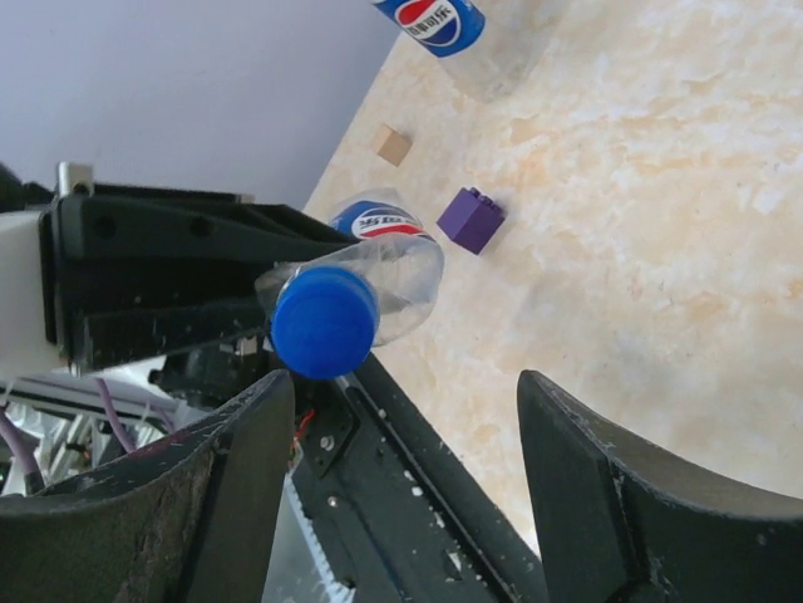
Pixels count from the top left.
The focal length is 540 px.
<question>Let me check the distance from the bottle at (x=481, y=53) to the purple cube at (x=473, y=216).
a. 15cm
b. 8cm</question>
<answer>a. 15cm</answer>
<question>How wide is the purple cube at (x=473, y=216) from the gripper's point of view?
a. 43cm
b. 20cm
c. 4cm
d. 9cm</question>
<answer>c. 4cm</answer>
